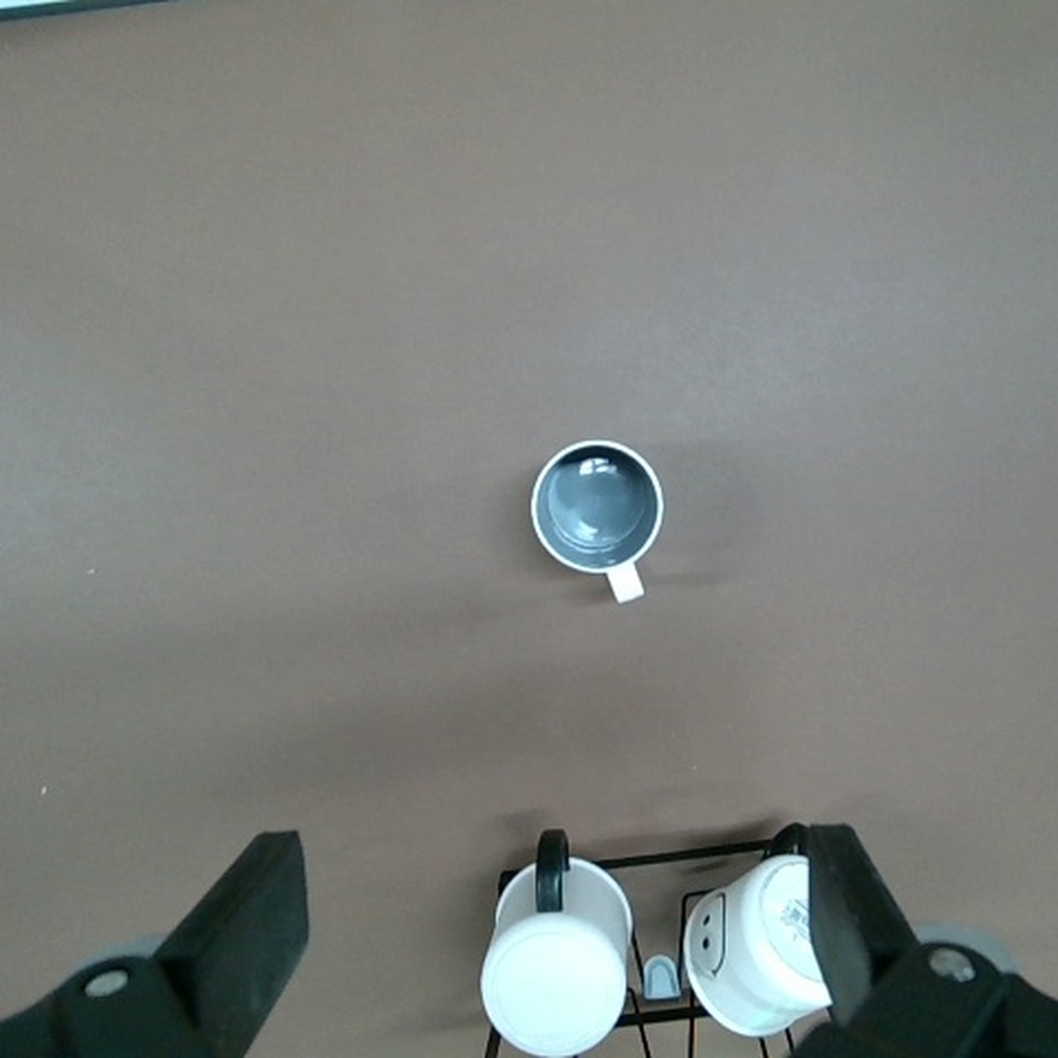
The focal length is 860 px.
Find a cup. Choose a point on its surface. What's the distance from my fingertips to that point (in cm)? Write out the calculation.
Where the fingertips would meet: pixel (557, 842), depth ≈ 16.4 cm
Cup: pixel (598, 503), depth ≈ 61.6 cm
Forward = object depth - fingertip depth = 61.6 - 16.4 = 45.2 cm
Right of the fingertips ≈ 0.0 cm
Down from the fingertips ≈ -8.0 cm
Straight-line distance = √(forward² + right² + down²) = √(45.2² + 0.0² + (-8.0)²) = 45.9 cm
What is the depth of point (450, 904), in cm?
65.6
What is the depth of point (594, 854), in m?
0.653
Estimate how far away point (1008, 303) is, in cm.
61.1
